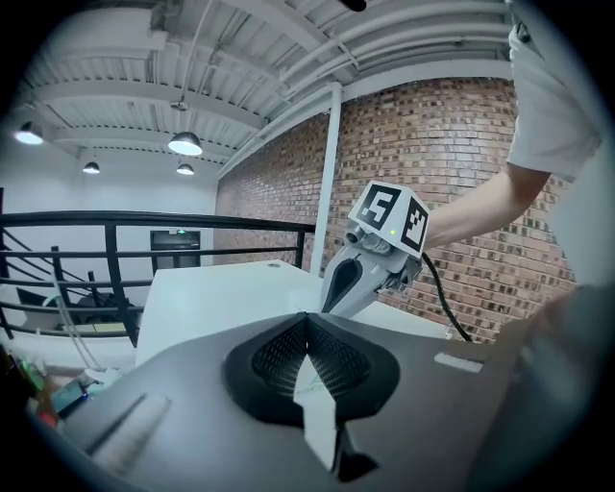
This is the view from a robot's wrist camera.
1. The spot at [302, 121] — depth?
About 166.7 cm.
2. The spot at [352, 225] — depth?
About 18.7 cm.
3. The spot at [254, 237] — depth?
About 255.9 cm.
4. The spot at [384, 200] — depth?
About 15.0 cm.
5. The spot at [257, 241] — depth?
About 248.0 cm.
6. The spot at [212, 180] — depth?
About 459.2 cm.
